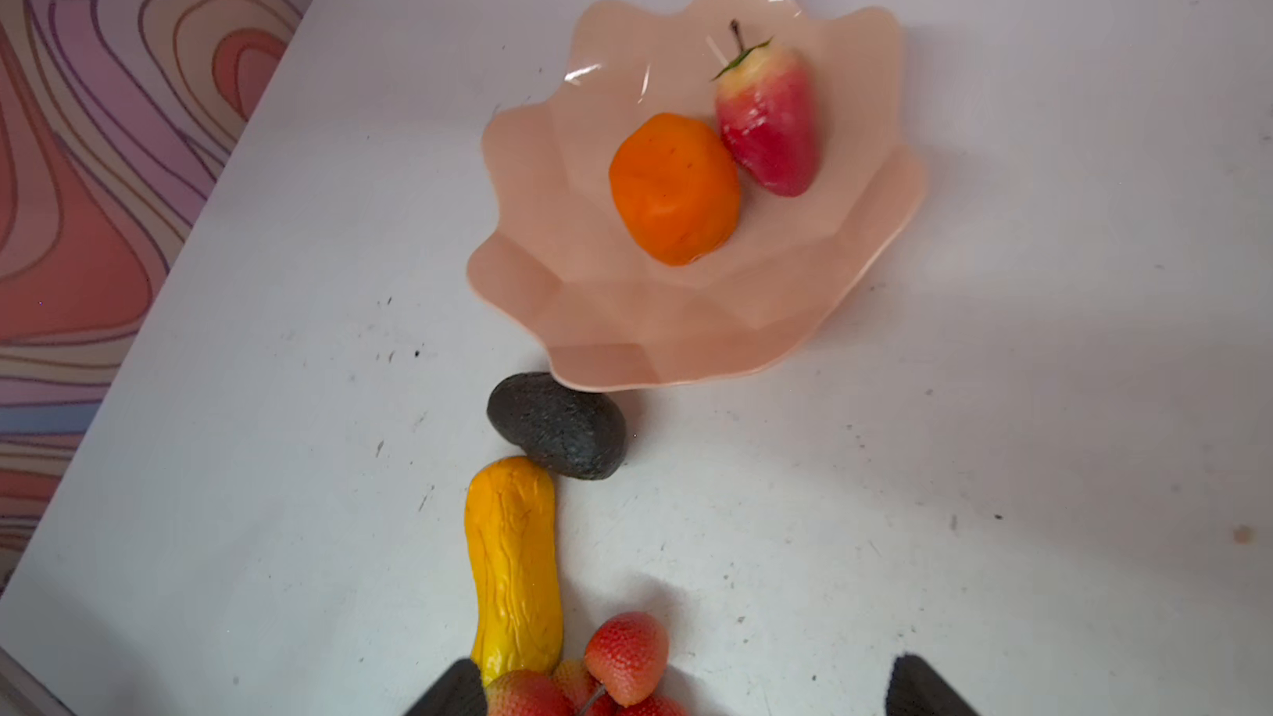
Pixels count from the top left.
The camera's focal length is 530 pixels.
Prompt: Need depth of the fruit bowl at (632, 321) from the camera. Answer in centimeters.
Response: Looks like 31.7 centimeters.

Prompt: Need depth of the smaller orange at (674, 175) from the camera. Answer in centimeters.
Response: Looks like 28.4 centimeters.

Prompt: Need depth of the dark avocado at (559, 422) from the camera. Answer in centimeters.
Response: Looks like 28.0 centimeters.

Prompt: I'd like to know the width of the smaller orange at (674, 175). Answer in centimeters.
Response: I'd say 6.8 centimeters.

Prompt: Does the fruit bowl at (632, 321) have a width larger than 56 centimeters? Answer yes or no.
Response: No

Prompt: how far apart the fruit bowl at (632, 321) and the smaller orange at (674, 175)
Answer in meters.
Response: It's about 0.081 meters.

